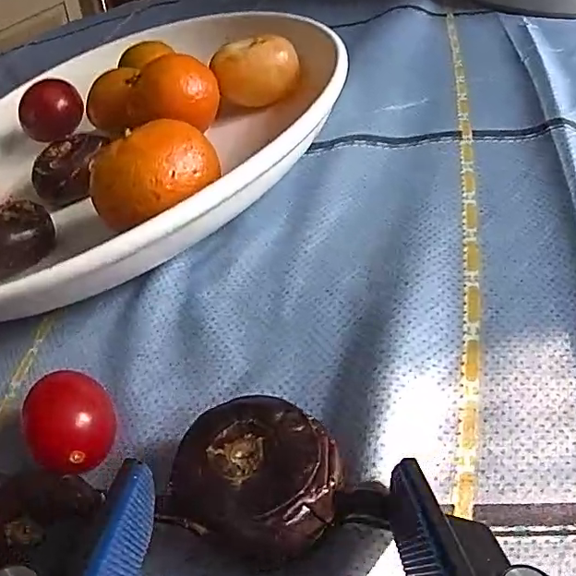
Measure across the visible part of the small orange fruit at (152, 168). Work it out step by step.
Actual span ≈ 4.4 cm
Edges: (93, 204), (204, 137)
Apparent span = √((204 − 93)² + (204 − 137)²) = 130 px
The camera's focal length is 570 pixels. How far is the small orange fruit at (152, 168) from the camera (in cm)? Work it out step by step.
Depth = focal length × actual span / apparent span = 570 × 4.4 / 130 = 19.3 cm
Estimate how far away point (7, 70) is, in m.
0.52
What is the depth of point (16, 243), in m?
0.21
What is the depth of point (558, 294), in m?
0.15
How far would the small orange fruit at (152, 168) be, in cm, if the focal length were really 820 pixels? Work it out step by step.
Depth = focal length × actual span / apparent span = 820 × 4.4 / 130 = 27.8 cm
